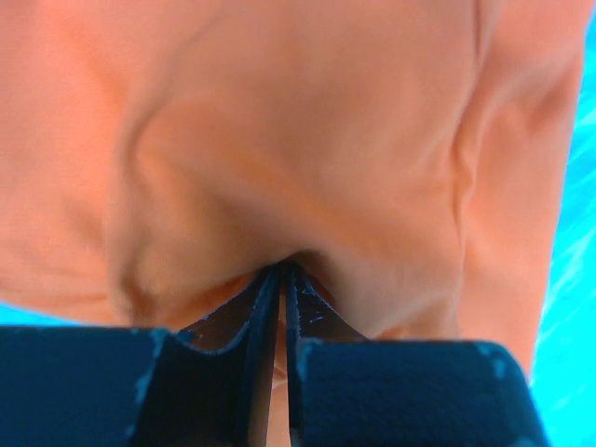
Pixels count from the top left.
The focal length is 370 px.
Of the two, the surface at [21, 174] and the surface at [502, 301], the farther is the surface at [502, 301].
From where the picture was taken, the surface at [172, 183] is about 11.6 cm away.
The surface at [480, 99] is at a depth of 13.7 cm.
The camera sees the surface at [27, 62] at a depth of 9.9 cm.
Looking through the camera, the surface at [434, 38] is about 12.0 cm away.
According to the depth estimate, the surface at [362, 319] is 15.5 cm from the camera.
